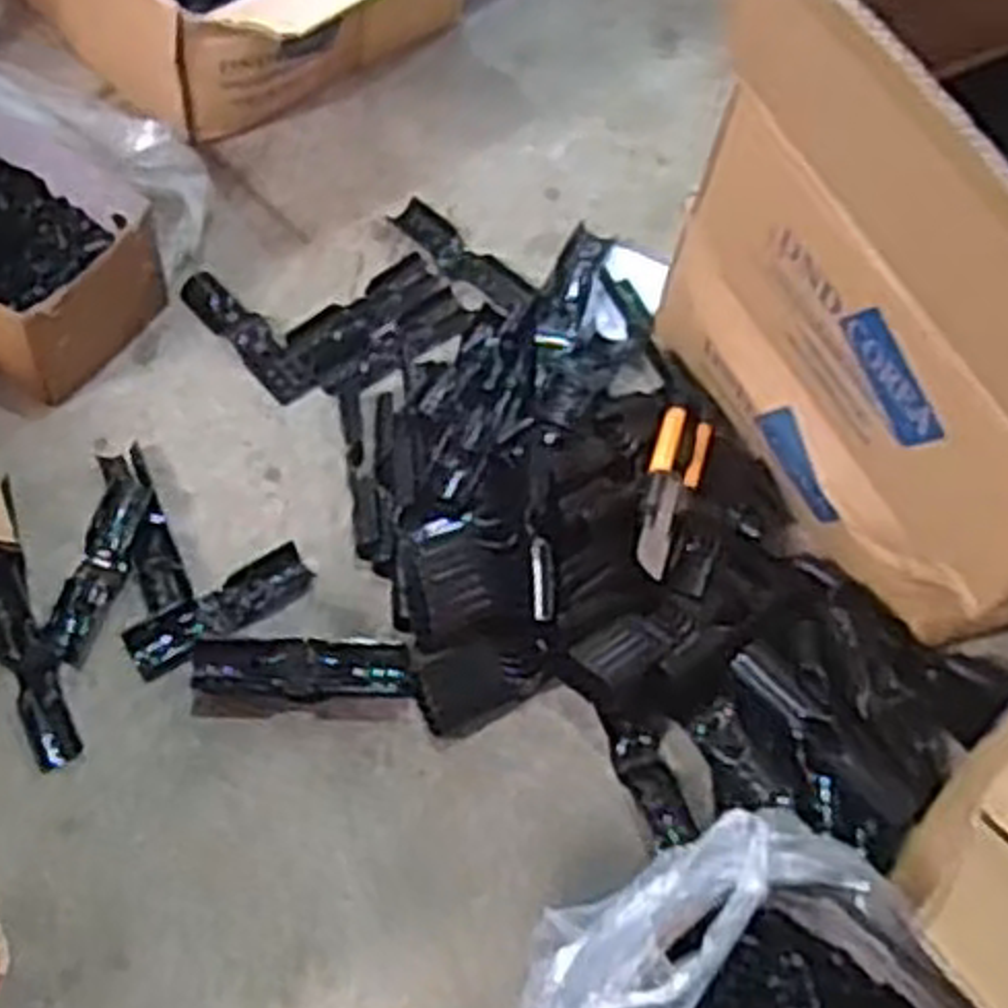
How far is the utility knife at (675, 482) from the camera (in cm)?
86.1
